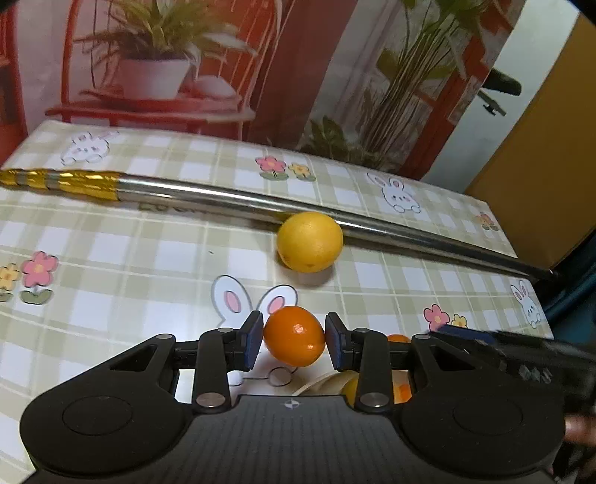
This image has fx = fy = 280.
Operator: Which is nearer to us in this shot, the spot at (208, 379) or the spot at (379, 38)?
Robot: The spot at (208, 379)
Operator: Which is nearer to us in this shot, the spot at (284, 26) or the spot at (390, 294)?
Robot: The spot at (390, 294)
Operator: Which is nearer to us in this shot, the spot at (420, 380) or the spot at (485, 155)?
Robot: The spot at (420, 380)
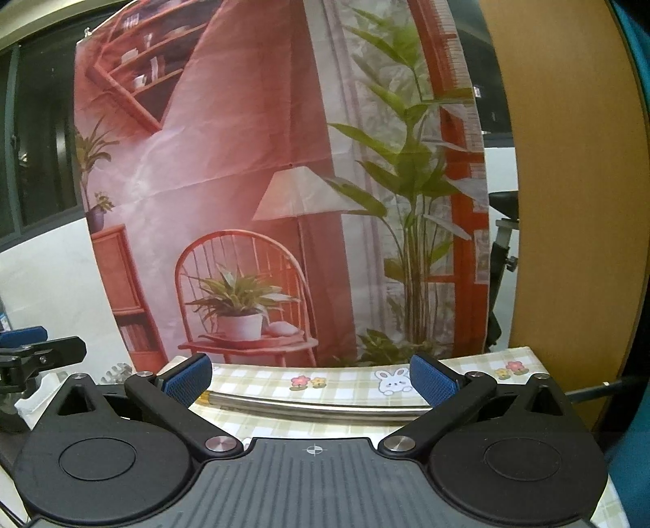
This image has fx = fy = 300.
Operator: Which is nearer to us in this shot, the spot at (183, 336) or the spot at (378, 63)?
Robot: The spot at (378, 63)
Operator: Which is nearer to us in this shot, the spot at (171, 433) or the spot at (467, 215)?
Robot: The spot at (171, 433)
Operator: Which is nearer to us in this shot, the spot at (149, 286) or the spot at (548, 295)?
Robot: The spot at (548, 295)
